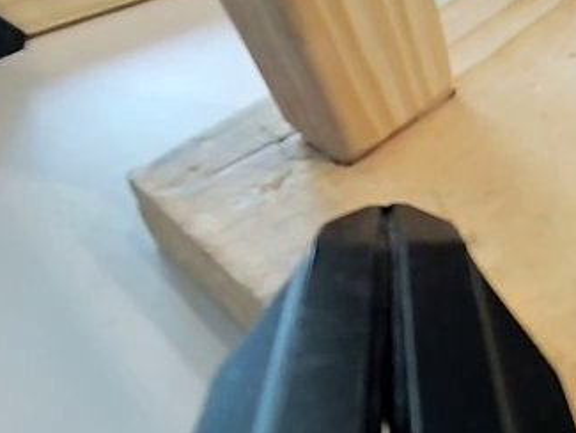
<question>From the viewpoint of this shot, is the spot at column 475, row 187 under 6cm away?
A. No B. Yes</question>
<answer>A.</answer>
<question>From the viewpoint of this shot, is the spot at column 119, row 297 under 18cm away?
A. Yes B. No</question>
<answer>A.</answer>
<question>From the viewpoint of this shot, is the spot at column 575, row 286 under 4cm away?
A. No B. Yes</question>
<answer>A.</answer>
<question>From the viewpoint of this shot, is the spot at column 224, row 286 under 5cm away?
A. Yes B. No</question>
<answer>B.</answer>
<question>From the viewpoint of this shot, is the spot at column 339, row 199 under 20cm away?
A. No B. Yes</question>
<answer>B.</answer>
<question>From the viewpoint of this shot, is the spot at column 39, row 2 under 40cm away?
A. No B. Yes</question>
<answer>B.</answer>
